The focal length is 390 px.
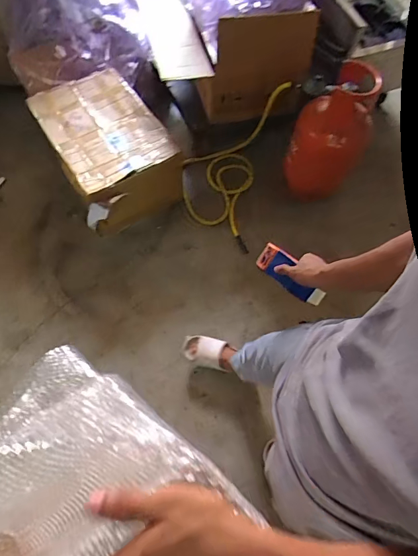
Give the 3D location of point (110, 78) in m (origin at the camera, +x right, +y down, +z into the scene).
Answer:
(-0.431, -0.869, 1.691)

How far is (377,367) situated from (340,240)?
1468 millimetres

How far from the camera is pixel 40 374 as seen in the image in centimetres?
57.9

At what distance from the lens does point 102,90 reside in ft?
5.472

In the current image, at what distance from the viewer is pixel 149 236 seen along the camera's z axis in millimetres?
1667

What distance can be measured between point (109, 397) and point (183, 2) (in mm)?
1792

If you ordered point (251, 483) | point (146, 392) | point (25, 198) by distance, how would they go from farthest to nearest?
point (25, 198) > point (146, 392) > point (251, 483)

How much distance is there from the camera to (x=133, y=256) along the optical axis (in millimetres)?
1631

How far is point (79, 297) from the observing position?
1.539m

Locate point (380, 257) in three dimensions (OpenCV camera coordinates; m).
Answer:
(0.276, -0.033, 0.623)

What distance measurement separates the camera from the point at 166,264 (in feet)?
5.384

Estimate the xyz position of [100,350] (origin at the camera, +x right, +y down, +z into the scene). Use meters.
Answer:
(-0.411, 0.278, 1.476)

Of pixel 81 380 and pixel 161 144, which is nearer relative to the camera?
pixel 81 380

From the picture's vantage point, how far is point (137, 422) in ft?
1.421

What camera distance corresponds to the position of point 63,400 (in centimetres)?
51.8

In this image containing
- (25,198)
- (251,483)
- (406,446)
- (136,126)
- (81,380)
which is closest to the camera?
(406,446)

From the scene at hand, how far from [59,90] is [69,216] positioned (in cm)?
53.5

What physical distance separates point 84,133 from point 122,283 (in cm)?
62.7

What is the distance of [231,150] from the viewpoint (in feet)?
5.987

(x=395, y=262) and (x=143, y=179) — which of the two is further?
(x=143, y=179)

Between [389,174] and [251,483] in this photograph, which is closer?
[251,483]

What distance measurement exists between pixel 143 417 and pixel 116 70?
169.8 centimetres

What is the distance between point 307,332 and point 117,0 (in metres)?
1.847
